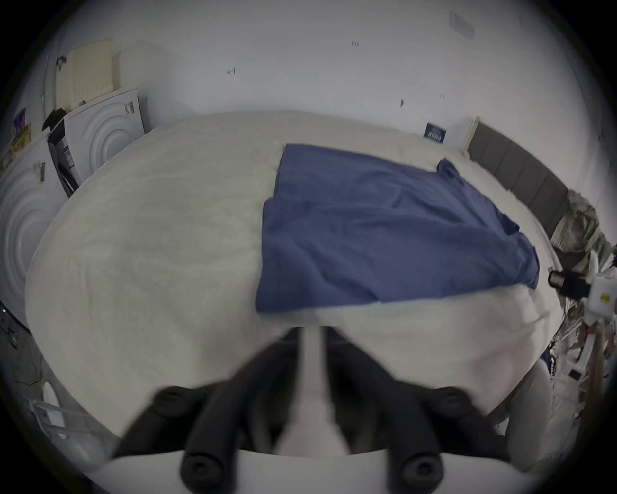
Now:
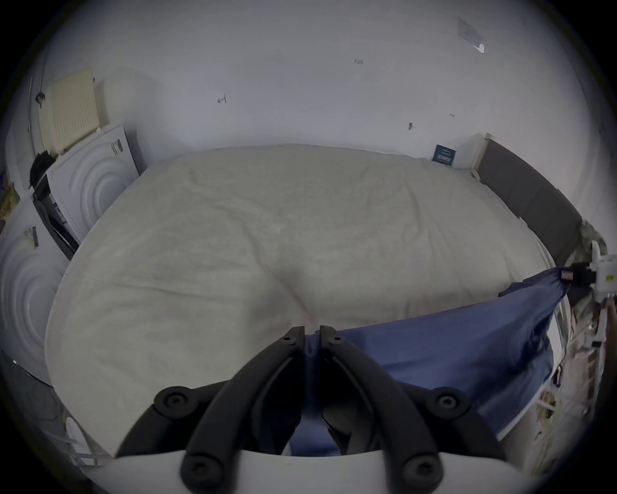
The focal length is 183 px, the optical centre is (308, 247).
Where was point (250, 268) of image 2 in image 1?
[250, 159]
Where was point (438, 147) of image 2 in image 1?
[428, 125]
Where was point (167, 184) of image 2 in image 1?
[176, 131]
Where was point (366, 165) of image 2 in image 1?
[358, 126]
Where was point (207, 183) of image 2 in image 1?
[214, 126]
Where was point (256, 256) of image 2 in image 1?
[256, 154]
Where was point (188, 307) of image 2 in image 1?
[187, 183]
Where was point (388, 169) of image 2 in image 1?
[378, 131]
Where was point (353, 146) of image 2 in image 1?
[348, 117]
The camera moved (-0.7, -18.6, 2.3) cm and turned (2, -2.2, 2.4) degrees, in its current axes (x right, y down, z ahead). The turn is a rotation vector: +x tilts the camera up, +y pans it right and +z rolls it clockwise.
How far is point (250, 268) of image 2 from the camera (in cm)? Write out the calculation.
Same point in image 1: (250, 159)
Lens distortion: too large to triangulate
Estimated depth ~ 29.9 cm
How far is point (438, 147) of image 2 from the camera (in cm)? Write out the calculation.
Same point in image 1: (428, 125)
Lens distortion: too large to triangulate
Estimated depth ~ 81.5 cm
